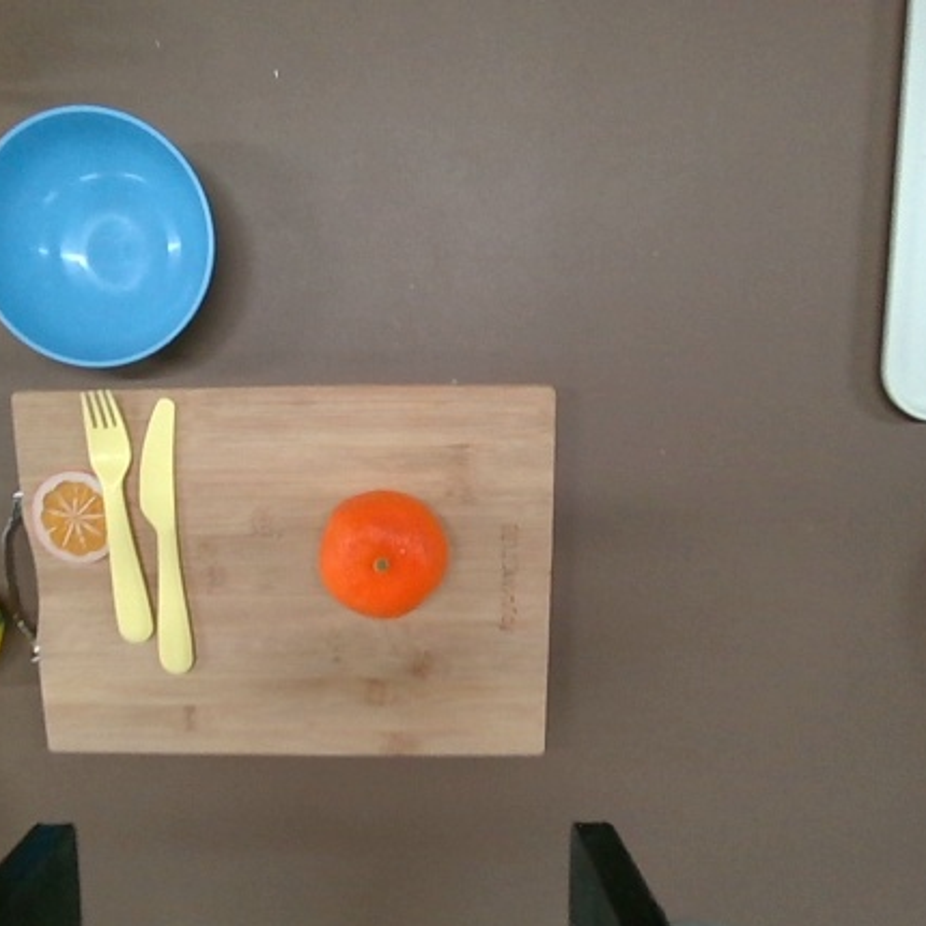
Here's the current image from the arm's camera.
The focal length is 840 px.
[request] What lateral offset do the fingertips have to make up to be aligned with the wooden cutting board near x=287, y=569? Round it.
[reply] 5 cm to the left.
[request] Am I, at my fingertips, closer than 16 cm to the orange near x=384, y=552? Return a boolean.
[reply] False
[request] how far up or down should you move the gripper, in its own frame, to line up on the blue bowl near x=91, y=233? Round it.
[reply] 20 cm up.
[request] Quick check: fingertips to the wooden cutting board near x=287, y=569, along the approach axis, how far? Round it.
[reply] 36 cm.
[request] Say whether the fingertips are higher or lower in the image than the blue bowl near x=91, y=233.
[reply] Lower.
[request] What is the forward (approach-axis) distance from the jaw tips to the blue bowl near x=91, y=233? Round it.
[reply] 34 cm.
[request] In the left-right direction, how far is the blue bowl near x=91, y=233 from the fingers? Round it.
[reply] 16 cm to the left.
